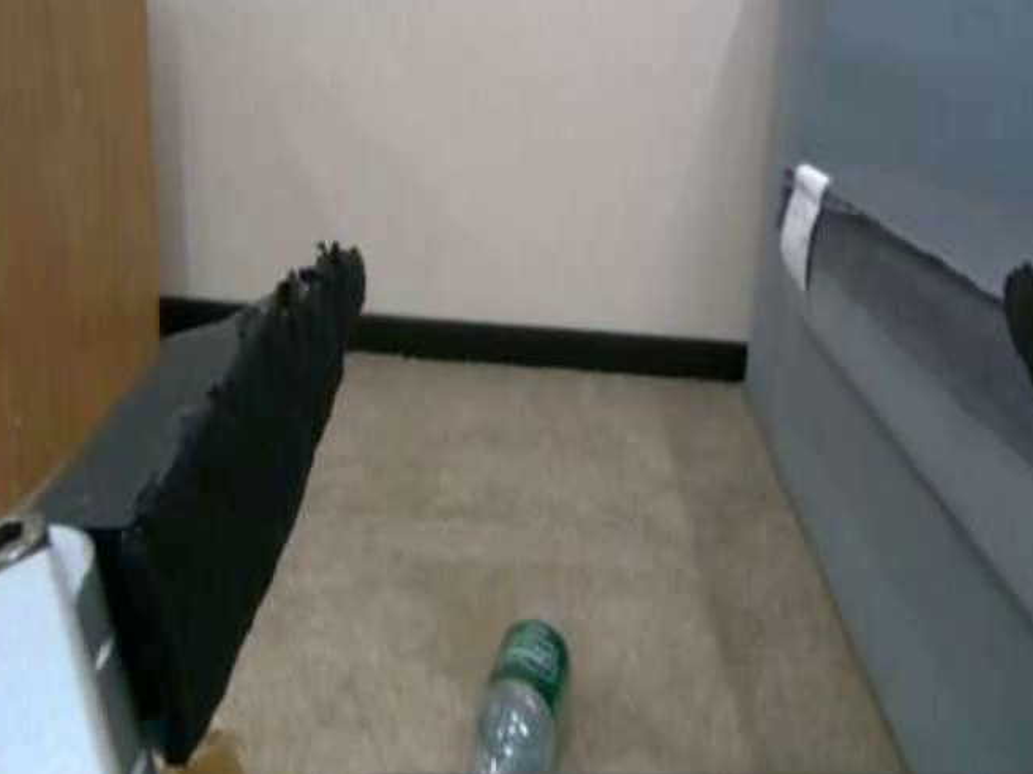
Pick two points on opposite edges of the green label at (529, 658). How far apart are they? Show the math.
Real span: about 5.2 cm
Endpoints: (502, 645), (567, 677)
Apparent span = sqrt((567 - 502)^2 + (677 - 645)^2) = 72 px
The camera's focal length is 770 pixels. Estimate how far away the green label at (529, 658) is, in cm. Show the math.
Depth = focal length * real span / apparent span = 770 * 5.2 / 72 = 55.6 cm
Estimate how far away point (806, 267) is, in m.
0.79
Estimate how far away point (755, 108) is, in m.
1.13
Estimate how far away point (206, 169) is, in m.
1.08
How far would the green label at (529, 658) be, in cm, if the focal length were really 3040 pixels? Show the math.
Depth = focal length * real span / apparent span = 3040 * 5.2 / 72 = 219.6 cm
